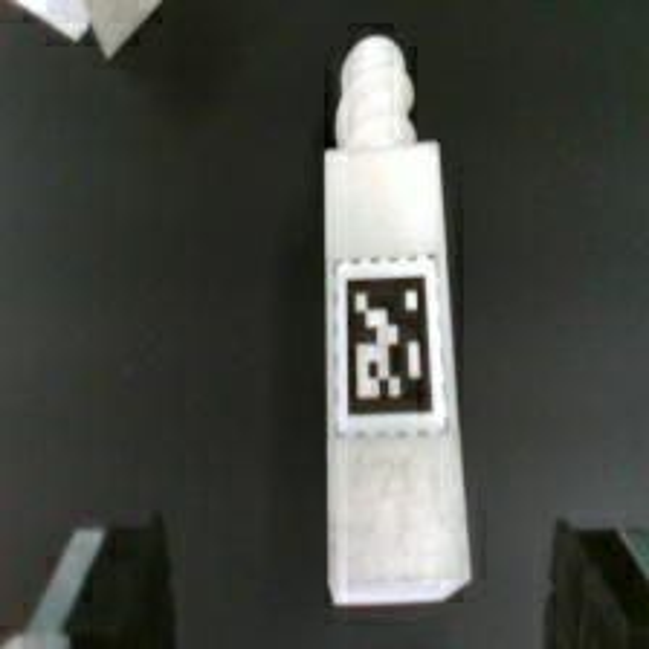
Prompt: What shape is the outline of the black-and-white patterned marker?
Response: Rectangular

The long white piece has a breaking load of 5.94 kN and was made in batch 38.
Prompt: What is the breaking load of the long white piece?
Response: The long white piece has a breaking load of 5.94 kN.

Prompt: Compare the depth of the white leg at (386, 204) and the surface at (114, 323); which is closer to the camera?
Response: the white leg at (386, 204)

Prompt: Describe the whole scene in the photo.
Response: A long white piece with a ridged, screw-like end lies on a dark surface, with a black-and-white patterned marker on its upper face. Corners of white items show at the top left. Dark gripper fingers are partly visible in the two bottom corners.

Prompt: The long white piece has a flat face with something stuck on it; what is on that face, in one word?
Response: Tag

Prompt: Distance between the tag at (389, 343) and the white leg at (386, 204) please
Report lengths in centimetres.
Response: 2.2 cm

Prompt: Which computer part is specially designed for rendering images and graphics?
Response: The GPU (graphics processing unit)

